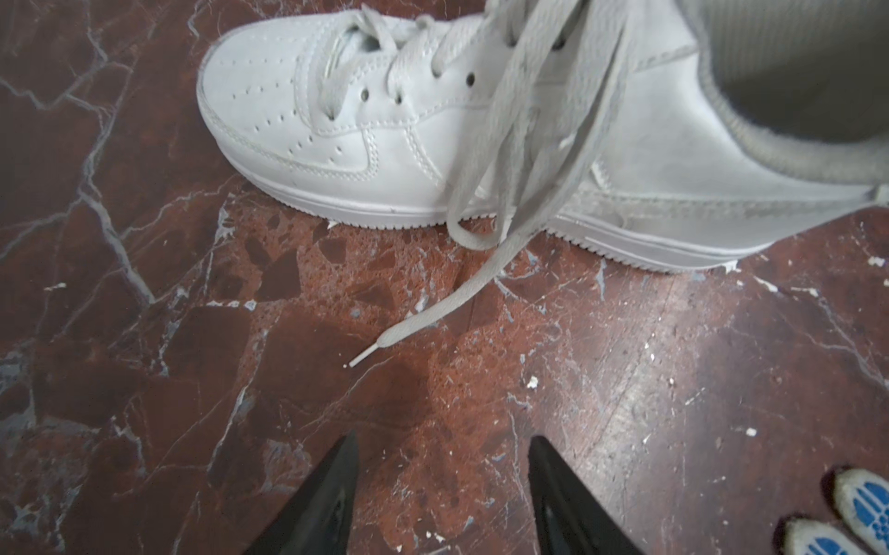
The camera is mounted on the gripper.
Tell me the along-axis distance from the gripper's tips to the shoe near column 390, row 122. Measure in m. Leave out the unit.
0.069
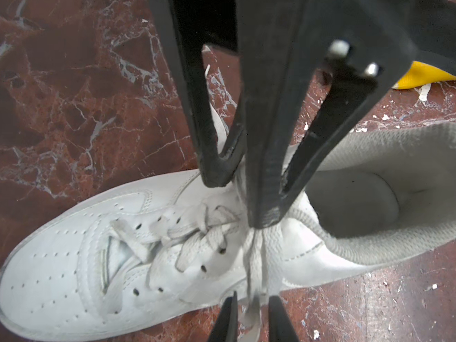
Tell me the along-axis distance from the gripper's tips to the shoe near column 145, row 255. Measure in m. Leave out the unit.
0.031
